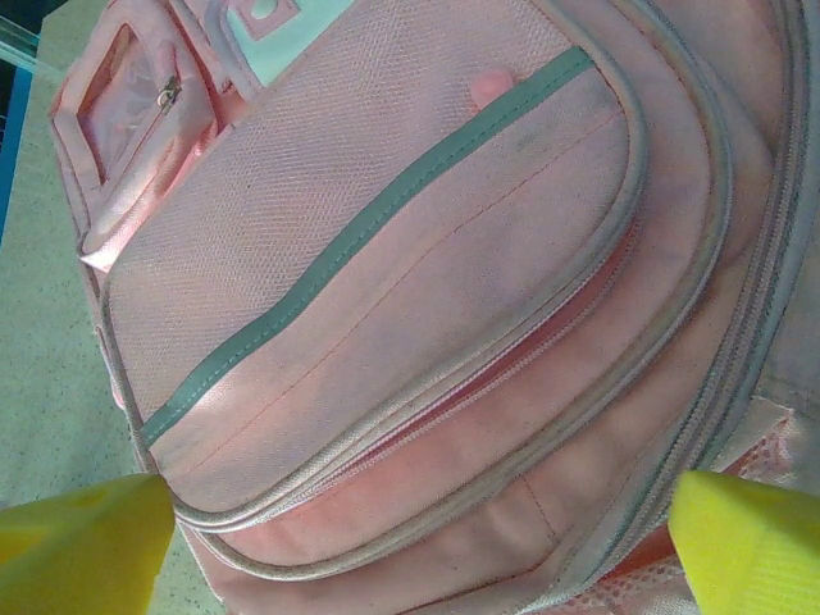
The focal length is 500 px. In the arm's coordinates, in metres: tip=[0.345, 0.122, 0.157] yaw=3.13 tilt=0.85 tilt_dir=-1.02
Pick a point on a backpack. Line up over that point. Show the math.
Backpack: pixel (386, 256)
Spot straight below the gripper: (555, 466)
Error right in the picture ≈ -0.040 m
Error up in the picture ≈ 0.068 m
Picture right, in the arm's axes = (cos(yaw), sin(yaw)) = (cos(3.13), sin(3.13)) = (-1.000, 0.012)
Picture up, in the arm's axes = (-sin(yaw), cos(yaw)) = (-0.012, -1.000)
Move = error right × picture right + error up × picture up = -0.040 × (-1.000, 0.012) + 0.068 × (-0.012, -1.000) = (0.039, -0.068) m
Target = tip + move = (0.345, 0.122) + (0.039, -0.068) = (0.384, 0.054) m
Distance to move = √(0.039² + (-0.068)²) = 0.078 m
Lined up before moving (within 0.02 m)? 0.078 ≥ 0.02, so no
